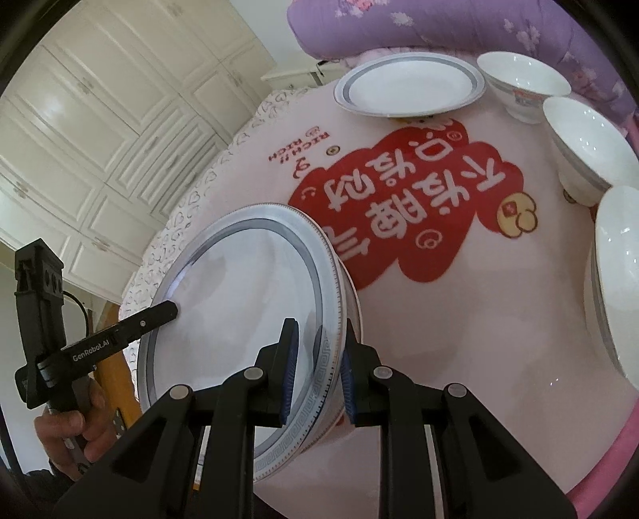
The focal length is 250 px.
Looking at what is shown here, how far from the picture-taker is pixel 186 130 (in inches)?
54.08

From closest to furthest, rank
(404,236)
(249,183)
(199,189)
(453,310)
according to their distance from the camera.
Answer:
(453,310) → (404,236) → (249,183) → (199,189)

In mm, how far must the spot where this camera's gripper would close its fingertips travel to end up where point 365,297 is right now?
60

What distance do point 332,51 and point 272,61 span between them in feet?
4.591

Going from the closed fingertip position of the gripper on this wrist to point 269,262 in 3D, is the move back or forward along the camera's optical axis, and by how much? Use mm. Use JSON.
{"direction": "forward", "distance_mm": 43}

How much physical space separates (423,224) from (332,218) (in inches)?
3.18

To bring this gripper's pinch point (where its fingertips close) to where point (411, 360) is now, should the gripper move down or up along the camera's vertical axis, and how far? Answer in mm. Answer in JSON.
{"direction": "down", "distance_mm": 27}

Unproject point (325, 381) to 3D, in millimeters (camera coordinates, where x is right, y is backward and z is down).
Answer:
(5, -97, 51)

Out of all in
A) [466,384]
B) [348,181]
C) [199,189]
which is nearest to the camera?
[466,384]

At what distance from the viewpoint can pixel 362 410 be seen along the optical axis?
66 millimetres

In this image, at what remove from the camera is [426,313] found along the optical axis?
15.1cm

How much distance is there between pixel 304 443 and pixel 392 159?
23.9 centimetres

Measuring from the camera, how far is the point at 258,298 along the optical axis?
6.80 inches

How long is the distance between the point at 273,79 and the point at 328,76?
45.0cm

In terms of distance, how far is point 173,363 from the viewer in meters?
0.179

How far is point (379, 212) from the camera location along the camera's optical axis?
20.0 cm

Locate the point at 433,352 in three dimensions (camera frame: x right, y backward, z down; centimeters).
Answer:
(7.8, -13.9, 5.8)

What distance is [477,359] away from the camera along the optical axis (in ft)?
0.404

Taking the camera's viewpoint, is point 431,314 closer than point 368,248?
Yes

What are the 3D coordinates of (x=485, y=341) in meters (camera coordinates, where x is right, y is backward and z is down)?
(0.111, -0.125, 0.051)

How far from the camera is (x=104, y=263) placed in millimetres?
1342

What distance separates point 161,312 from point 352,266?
0.176 meters

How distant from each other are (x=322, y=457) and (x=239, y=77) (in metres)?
2.035

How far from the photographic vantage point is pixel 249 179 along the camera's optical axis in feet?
1.005

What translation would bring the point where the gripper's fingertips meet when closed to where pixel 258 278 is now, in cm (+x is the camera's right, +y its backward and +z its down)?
(-4.2, -4.7, -2.5)

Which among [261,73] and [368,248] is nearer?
[368,248]
